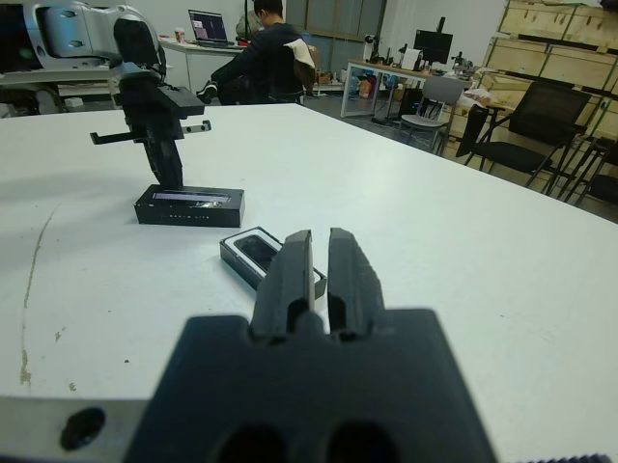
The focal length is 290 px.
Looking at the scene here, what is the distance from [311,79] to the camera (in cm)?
202.9

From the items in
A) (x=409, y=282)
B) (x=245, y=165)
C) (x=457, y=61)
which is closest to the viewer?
(x=409, y=282)

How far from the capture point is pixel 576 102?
209.4 centimetres

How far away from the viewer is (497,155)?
2.053 metres

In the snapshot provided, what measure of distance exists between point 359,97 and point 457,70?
1.356 meters

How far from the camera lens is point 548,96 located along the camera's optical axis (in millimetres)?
2243

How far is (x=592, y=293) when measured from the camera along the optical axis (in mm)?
323

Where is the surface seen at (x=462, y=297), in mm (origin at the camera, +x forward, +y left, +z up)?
(293, -146, -51)

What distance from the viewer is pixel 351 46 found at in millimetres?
4594

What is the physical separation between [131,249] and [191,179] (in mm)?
181

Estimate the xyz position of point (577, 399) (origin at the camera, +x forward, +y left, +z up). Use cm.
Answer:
(21.5, -20.0, -11.8)

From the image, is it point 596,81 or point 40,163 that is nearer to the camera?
point 40,163

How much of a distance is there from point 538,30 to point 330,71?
2.838 m

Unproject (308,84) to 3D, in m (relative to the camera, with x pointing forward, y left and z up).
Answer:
(2.047, 0.074, 1.168)

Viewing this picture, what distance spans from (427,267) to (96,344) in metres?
0.312

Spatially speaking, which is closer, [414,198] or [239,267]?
[239,267]

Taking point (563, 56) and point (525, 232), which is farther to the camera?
point (563, 56)

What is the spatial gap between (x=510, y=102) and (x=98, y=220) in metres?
3.537

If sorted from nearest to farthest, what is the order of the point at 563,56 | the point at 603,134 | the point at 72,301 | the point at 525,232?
the point at 72,301 → the point at 525,232 → the point at 603,134 → the point at 563,56

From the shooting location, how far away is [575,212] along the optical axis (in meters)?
0.500

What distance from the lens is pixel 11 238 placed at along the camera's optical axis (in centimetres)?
28.0

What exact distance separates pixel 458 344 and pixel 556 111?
2848 millimetres

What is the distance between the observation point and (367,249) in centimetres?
34.2
